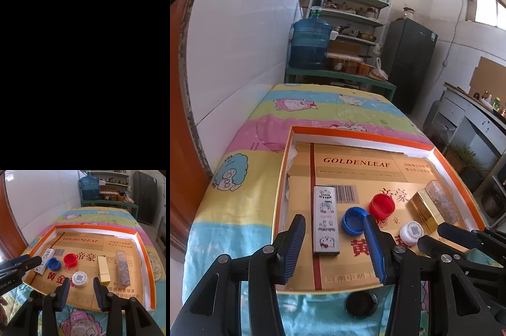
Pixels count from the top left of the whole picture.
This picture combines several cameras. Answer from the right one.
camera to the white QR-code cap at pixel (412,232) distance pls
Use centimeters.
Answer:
Close to 15.8 centimeters.
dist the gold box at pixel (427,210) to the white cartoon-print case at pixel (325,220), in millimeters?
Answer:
Roughly 135 millimeters in a straight line.
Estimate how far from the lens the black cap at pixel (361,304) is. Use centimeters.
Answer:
About 9.9 centimeters.
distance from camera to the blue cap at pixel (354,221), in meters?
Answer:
0.165 meters from the camera.
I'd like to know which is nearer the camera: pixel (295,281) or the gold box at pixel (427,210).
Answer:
Pixel (295,281) is closest.
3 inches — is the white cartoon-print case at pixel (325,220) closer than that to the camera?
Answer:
no
